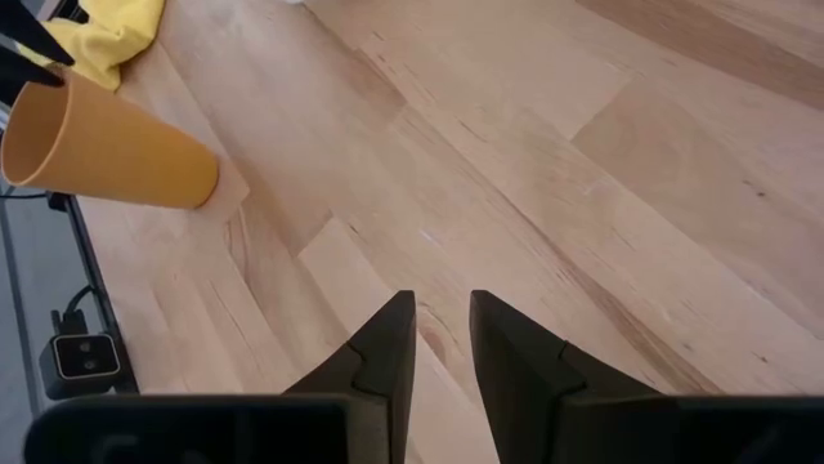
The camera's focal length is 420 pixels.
Straight-line range from the fingertips to the yellow cup: 27.9 centimeters.
